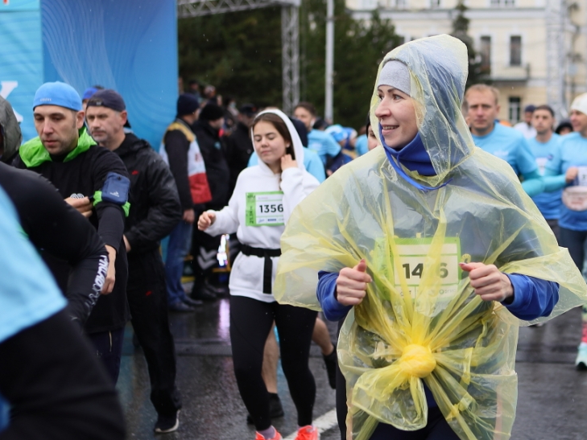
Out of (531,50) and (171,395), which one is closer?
(171,395)

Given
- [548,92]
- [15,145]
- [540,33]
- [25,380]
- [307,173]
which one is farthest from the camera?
[540,33]

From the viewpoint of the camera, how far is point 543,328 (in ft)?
30.5

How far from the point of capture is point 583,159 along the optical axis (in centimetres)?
779

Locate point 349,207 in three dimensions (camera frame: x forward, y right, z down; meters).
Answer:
(3.26, 0.19, -0.04)

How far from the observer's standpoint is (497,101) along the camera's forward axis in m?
7.22

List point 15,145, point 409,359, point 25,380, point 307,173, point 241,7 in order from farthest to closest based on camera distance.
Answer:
point 241,7
point 307,173
point 15,145
point 409,359
point 25,380

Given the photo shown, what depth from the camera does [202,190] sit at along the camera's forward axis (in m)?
9.88

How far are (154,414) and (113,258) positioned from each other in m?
2.78

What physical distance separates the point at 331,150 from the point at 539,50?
69403mm

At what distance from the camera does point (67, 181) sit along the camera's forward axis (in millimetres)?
4319

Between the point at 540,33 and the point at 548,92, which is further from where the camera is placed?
the point at 540,33

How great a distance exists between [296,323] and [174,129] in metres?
4.91

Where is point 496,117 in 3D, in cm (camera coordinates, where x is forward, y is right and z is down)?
(747, 158, -80)

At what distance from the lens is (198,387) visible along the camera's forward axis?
6.94 m

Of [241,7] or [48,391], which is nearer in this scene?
[48,391]

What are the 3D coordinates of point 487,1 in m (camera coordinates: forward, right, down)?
(77.12, 15.61, -17.61)

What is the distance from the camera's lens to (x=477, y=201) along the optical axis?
3.13 meters

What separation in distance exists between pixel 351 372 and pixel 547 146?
733cm

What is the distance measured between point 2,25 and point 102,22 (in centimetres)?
126

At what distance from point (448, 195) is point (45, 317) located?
204cm

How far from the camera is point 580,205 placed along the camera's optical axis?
758 cm

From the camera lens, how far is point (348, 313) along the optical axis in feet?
10.8
